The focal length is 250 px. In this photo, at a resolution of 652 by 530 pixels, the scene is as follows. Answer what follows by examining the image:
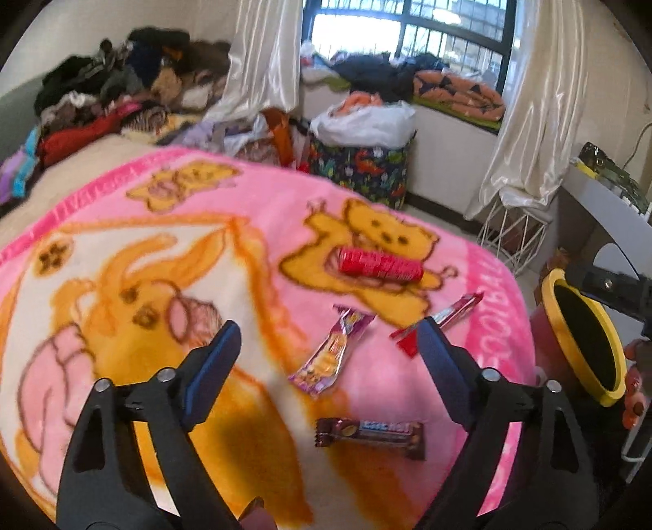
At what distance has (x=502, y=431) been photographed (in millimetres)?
42

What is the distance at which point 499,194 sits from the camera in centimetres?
101.5

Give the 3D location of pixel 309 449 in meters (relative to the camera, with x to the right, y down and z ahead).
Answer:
(-0.010, 0.120, 0.124)

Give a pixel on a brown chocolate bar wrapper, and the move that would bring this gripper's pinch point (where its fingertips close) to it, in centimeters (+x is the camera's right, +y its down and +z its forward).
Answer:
[368, 434], offset (2.7, 7.5, -0.3)

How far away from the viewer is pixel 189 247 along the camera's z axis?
26.1 centimetres

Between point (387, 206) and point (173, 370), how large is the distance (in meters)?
1.230

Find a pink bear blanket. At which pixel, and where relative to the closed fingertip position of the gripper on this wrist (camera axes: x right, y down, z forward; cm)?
(122, 253), offset (-25.3, -4.2, 10.6)

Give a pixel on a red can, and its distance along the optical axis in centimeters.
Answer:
(381, 265), 25.6 centimeters

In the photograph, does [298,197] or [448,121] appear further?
[448,121]

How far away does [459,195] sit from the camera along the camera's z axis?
4.336 feet

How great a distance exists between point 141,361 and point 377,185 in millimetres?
1121

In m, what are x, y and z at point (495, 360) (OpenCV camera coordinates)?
(0.177, 0.106, 0.202)

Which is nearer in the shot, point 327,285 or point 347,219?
point 327,285

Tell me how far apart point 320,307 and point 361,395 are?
8.9cm

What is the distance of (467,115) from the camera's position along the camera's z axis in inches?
41.35

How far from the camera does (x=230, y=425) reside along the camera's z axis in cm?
12.6

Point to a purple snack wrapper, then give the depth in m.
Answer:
(330, 352), 0.172 m

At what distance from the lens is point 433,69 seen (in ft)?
3.482

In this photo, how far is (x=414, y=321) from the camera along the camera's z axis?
0.230 meters

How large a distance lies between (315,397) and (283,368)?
32 millimetres

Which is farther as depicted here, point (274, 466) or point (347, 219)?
point (347, 219)

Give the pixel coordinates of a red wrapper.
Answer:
(440, 321)
